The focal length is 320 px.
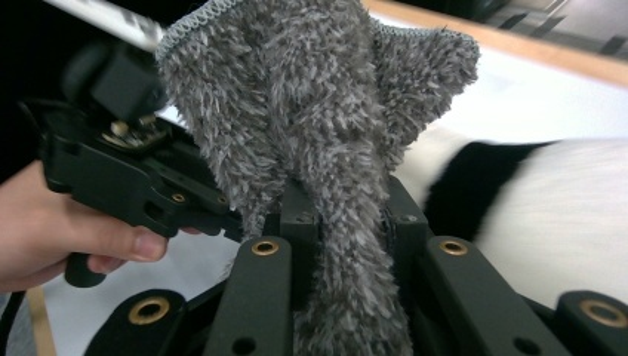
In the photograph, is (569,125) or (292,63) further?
(569,125)

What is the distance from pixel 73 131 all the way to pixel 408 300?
0.161 metres

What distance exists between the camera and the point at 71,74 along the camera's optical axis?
15.1cm

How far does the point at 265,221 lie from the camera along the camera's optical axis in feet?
0.292

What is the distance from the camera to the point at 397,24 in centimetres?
43.4

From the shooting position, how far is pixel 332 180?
81 millimetres

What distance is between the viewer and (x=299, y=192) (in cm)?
8.9

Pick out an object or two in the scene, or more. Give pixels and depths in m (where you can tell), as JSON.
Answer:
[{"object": "fuzzy grey sock", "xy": [319, 111], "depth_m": 0.085}, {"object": "panda", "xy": [548, 215]}]

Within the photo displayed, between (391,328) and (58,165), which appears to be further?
(58,165)

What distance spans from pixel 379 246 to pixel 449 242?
0.051 ft

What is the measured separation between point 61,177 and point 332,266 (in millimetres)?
145

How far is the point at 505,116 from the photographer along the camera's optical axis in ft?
0.973

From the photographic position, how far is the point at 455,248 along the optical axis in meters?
0.072

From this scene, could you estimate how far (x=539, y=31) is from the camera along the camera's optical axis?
1313mm

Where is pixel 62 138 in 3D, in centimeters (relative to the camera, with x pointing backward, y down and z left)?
(-14.2, -1.7, 11.1)

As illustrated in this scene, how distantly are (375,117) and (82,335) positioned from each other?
302 mm

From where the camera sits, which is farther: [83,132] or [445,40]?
[83,132]

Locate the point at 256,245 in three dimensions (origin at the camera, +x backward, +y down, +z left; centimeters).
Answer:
(-7.1, 1.5, 1.2)
